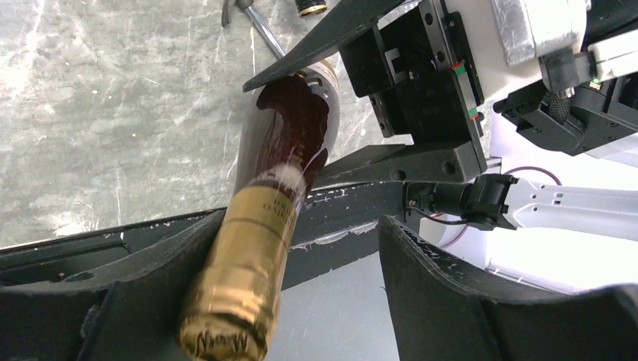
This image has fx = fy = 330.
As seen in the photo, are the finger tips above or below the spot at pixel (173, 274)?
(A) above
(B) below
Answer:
A
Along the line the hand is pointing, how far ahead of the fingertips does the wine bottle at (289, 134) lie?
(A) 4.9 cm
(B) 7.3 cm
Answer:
A
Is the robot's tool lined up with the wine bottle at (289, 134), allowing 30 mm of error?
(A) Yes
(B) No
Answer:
A
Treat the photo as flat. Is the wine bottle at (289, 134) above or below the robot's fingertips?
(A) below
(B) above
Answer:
B
